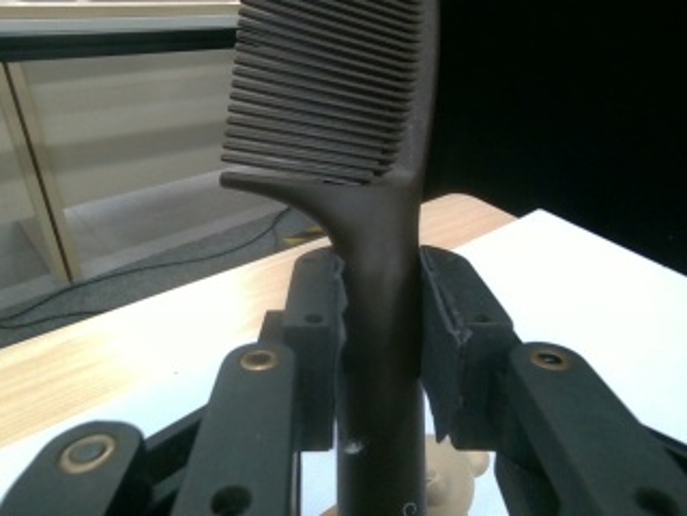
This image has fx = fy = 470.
For this image, is the camera closer to pixel 484,327 or not, when compared with pixel 597,39? Reply YES or NO.
YES.
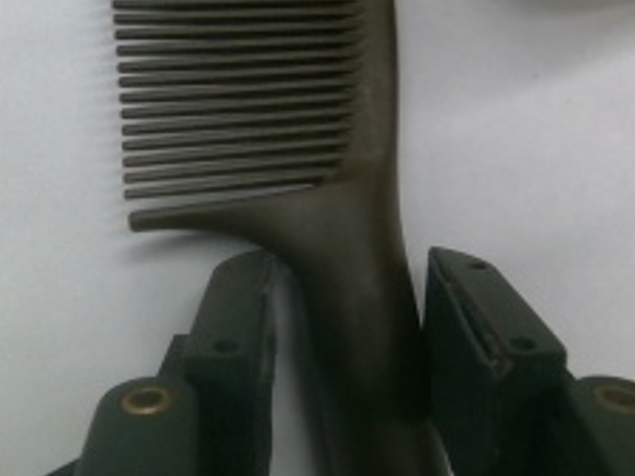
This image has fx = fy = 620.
For this image, is the camera closer to the dark brown comb at pixel 313,208 or not, when compared with pixel 551,123? Reply YES or NO.
YES.
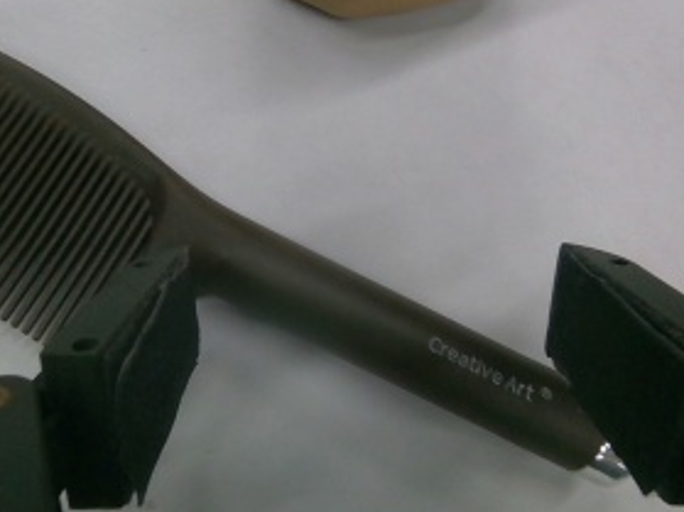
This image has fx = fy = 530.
For this image, is the camera closer to pixel 658,412 or not, when compared with pixel 459,302? Reply YES or NO.
YES.
